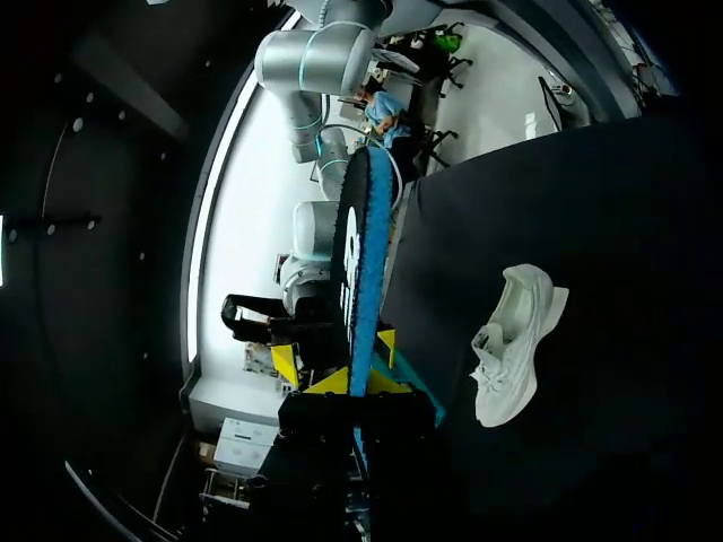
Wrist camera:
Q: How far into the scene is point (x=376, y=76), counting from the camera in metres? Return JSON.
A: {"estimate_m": 2.52}
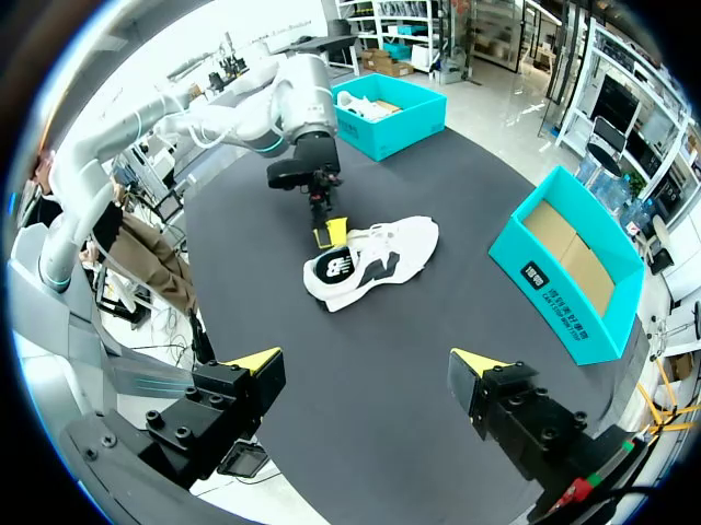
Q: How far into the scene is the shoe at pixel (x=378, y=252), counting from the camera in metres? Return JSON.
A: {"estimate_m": 0.40}
